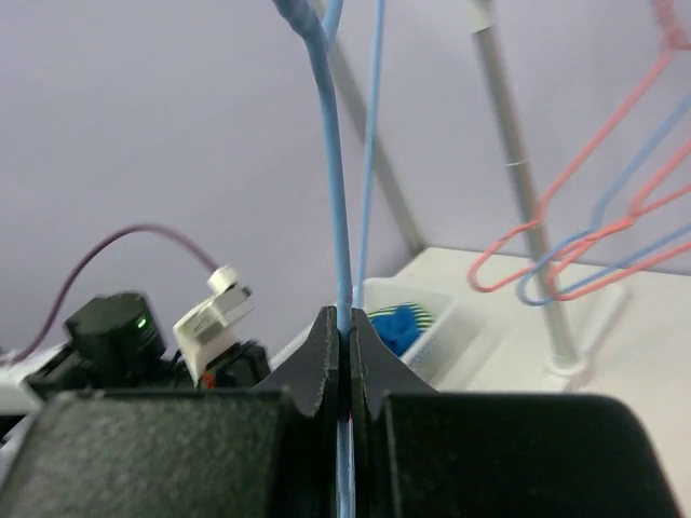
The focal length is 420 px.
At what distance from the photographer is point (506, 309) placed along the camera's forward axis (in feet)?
2.582

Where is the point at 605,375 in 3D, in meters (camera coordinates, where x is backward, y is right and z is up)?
(-0.579, 0.353, -0.154)

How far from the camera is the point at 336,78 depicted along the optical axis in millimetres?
965

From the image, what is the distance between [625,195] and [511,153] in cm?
34.1

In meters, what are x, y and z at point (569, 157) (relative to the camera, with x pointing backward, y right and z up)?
(-0.698, 0.365, 0.178)

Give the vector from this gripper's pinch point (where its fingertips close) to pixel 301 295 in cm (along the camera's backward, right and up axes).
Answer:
(-84.4, -11.1, -5.4)

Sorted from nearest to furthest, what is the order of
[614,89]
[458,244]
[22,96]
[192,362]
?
1. [192,362]
2. [614,89]
3. [22,96]
4. [458,244]

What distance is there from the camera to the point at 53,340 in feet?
2.338

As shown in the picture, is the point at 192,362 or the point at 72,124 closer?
the point at 192,362

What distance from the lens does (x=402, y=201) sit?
109.4 centimetres

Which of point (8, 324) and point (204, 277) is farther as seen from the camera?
point (204, 277)

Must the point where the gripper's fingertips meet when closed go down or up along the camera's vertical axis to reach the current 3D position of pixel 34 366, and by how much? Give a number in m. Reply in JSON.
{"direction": "down", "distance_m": 0.081}

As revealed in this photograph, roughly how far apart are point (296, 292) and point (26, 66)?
2.057 ft

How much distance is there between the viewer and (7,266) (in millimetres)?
664

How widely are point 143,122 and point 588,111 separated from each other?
0.741 meters

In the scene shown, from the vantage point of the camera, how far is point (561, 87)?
64.2cm

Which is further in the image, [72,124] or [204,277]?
[204,277]

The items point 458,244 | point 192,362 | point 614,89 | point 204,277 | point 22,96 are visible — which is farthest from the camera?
point 458,244

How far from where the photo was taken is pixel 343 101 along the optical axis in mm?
988

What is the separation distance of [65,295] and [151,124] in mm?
335

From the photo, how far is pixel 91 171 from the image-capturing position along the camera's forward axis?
715 millimetres

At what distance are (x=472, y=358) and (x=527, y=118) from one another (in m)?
0.419

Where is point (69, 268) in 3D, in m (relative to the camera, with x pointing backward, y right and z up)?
(-0.716, -0.479, -0.008)

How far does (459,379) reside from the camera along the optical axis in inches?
27.24

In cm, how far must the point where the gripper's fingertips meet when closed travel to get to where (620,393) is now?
55.6

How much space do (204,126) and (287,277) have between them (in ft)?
1.185

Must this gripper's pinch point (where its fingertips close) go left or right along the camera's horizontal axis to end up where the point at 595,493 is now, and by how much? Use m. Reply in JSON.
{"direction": "right", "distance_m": 0.019}
